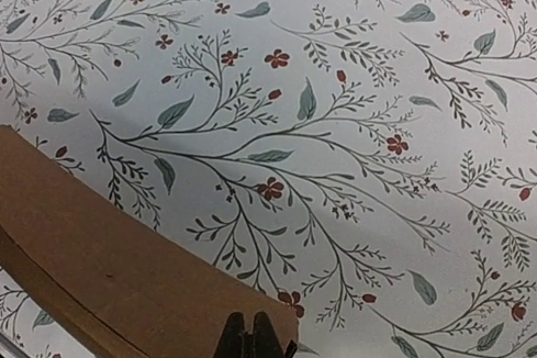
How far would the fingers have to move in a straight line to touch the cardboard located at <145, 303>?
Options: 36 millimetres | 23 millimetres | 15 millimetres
36 millimetres
